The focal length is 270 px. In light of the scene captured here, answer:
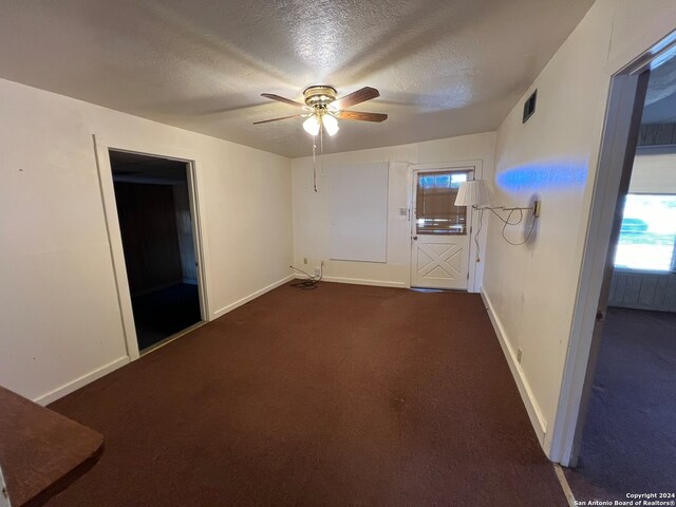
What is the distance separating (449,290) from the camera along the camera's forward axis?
4.36 metres

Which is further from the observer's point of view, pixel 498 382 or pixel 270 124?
pixel 270 124

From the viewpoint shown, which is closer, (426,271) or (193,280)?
(426,271)

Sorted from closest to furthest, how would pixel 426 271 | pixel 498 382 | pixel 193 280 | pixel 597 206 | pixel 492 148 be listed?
pixel 597 206 < pixel 498 382 < pixel 492 148 < pixel 426 271 < pixel 193 280

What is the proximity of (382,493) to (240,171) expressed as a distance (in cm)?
378

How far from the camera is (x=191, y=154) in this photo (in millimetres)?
3061

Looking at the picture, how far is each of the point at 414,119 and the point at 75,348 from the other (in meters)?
3.81

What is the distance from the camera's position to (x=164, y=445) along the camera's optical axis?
166 cm

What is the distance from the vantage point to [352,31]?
4.61ft

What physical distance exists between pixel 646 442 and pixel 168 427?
3002 mm

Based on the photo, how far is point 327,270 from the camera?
509 cm

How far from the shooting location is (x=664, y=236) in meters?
3.38

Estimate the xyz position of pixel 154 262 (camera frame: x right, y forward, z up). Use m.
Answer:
(-3.41, 4.96, -0.17)

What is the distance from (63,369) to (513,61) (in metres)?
4.00

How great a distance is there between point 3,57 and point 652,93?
4495mm

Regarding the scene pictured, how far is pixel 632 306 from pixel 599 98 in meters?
3.88

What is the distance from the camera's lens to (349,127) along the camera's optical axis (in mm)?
3145

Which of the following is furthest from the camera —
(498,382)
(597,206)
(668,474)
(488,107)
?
(488,107)

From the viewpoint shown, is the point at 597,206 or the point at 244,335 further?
the point at 244,335

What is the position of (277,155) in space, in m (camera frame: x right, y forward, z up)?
(-1.04, 4.58, 1.68)

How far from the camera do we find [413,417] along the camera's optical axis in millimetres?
1850

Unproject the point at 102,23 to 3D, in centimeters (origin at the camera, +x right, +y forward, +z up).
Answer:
(-112, 128, 110)

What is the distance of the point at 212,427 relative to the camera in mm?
1789
